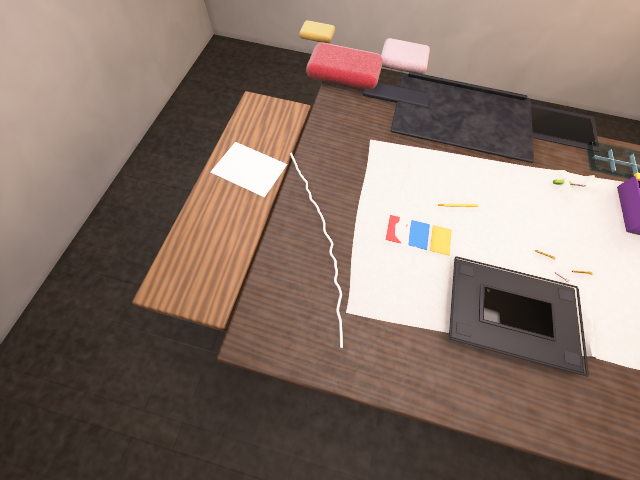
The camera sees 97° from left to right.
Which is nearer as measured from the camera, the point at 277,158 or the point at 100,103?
the point at 277,158

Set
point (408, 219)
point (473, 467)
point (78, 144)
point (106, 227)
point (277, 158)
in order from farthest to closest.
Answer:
1. point (106, 227)
2. point (78, 144)
3. point (473, 467)
4. point (277, 158)
5. point (408, 219)

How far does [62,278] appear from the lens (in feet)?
5.800

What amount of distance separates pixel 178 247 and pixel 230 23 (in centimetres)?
258.4

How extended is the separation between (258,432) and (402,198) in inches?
54.14

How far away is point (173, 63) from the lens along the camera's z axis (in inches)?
93.30

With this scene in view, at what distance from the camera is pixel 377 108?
1.453 metres

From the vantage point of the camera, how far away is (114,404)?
4.935ft

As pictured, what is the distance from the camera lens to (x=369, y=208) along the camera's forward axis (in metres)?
1.209

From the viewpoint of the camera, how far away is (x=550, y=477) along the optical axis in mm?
1437

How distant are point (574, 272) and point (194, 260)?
148.0cm

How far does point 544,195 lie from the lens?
126.6cm

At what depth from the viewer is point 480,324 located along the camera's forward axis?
0.988m

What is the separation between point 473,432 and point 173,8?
3192 millimetres

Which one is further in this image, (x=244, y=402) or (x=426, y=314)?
(x=244, y=402)

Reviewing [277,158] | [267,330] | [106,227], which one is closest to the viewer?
[267,330]

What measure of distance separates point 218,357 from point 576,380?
3.957ft

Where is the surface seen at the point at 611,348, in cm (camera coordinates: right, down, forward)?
(102.8, 38.3, 100.7)

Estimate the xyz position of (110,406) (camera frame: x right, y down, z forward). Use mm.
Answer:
(-1101, 875, 1500)

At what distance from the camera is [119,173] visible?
6.885 feet

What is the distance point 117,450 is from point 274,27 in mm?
3260

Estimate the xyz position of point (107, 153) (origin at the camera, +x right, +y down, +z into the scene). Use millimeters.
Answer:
(-1468, -597, 1971)

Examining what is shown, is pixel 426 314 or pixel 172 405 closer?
pixel 426 314
